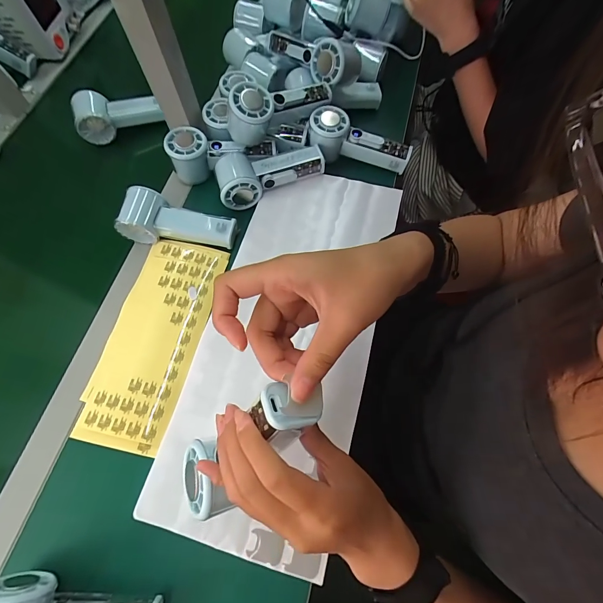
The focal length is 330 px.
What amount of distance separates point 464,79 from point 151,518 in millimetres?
733

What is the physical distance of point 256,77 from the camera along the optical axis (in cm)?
52.0

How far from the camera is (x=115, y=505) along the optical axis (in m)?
0.370

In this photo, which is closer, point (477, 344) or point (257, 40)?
point (477, 344)

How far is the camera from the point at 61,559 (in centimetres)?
33.2

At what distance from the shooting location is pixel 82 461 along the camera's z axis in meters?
0.386

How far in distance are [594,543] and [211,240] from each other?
1.460ft

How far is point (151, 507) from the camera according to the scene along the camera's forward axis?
334 mm

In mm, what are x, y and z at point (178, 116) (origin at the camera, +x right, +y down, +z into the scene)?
(-172, -258, 457)

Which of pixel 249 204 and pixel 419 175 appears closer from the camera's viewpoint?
pixel 249 204

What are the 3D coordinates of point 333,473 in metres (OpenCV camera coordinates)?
(0.021, 0.115, 0.218)

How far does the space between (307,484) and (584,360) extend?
0.184 meters

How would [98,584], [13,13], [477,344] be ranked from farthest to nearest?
[13,13]
[98,584]
[477,344]

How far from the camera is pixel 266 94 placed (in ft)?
1.406

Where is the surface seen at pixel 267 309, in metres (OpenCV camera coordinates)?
(-0.022, 0.005, 0.216)

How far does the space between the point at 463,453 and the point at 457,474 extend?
0.93 inches

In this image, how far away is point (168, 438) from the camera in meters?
0.361

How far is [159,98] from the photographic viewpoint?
0.439 metres

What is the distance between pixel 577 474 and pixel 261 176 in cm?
43.9

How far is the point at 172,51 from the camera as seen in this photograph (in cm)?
38.9

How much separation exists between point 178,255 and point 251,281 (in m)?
0.281

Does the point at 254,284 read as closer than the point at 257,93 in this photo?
Yes

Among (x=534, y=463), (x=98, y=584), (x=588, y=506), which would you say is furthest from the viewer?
(x=98, y=584)
